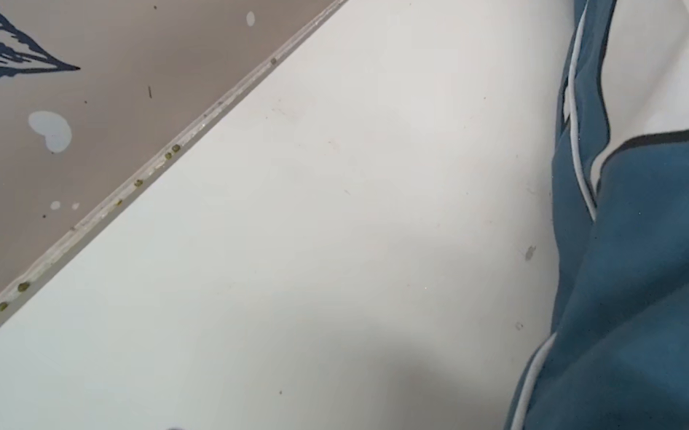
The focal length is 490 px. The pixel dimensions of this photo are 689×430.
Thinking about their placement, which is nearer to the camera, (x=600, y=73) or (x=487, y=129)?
(x=600, y=73)

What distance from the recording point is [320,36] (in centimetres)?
36.3

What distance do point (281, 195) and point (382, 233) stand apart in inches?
2.39

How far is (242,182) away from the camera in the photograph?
11.23 inches

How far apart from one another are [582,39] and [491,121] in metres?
0.082

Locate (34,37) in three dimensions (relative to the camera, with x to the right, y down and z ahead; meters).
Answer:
(-0.158, -0.088, 0.283)

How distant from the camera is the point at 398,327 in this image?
22.2 cm

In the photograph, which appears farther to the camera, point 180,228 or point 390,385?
point 180,228

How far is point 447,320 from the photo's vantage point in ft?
0.721

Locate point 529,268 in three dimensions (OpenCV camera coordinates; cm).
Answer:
(9.1, 2.4, 23.0)

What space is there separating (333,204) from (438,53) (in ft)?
0.472

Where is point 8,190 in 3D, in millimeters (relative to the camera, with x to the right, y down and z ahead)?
(-178, -14, 304)

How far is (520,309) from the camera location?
0.218 m

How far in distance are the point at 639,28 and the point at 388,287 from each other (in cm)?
14.9

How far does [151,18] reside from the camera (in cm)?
33.2

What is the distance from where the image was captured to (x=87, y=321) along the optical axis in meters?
0.247

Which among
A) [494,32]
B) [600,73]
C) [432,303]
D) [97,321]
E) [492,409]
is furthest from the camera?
[494,32]

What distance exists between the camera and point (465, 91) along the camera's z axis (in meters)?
0.311

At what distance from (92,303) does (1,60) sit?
0.127 meters

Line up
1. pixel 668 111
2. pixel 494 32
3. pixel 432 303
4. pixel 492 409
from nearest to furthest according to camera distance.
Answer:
pixel 668 111
pixel 492 409
pixel 432 303
pixel 494 32

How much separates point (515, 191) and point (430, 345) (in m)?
0.096

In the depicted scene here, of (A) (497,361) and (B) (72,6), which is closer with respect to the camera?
(A) (497,361)

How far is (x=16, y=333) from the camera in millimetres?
249
